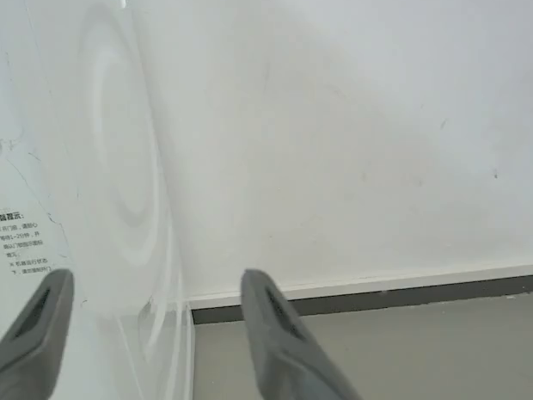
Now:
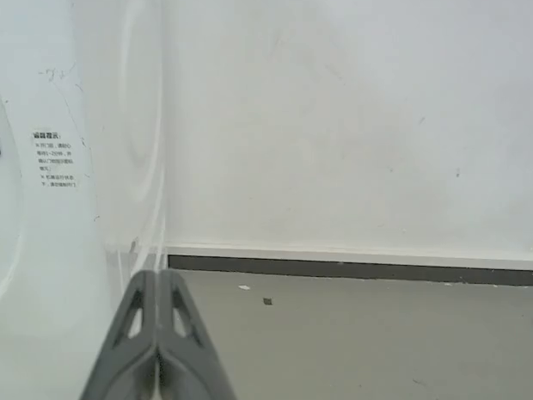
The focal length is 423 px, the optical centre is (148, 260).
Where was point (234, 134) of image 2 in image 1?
[240, 173]
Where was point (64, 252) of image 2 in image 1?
hidden
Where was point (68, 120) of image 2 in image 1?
[27, 195]
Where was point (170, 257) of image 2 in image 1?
[194, 312]
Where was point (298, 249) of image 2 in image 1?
[333, 283]
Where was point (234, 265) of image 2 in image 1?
hidden
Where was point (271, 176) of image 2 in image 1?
[288, 210]
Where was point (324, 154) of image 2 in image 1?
[342, 178]
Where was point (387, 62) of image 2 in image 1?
[392, 70]
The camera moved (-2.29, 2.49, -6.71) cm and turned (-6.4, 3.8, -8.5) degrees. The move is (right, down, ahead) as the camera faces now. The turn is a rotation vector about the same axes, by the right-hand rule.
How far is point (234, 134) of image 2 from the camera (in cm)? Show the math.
Same point in image 1: (240, 173)
Lens distortion: small
Corrected for the turn = (240, 173) rotated by (6.4, -3.8, 8.5) degrees = (229, 137)
Disparity in x = 229 - 234 = -5 px, too small to triangulate
Depth ≈ 82.0 cm
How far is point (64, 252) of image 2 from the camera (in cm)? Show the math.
Same point in image 1: hidden, so can't triangulate
Depth ≈ 39.2 cm
